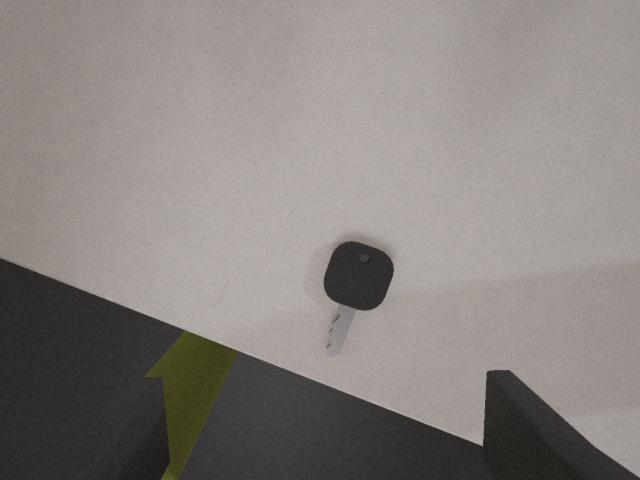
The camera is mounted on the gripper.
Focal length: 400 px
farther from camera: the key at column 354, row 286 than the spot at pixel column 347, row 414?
No
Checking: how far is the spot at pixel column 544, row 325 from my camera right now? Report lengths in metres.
About 0.178 m
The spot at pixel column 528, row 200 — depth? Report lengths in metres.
About 0.169 m
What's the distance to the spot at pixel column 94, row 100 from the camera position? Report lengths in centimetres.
About 16.2 cm
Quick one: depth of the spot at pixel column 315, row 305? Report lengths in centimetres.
About 17.6 cm
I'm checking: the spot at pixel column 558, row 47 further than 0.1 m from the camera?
Yes
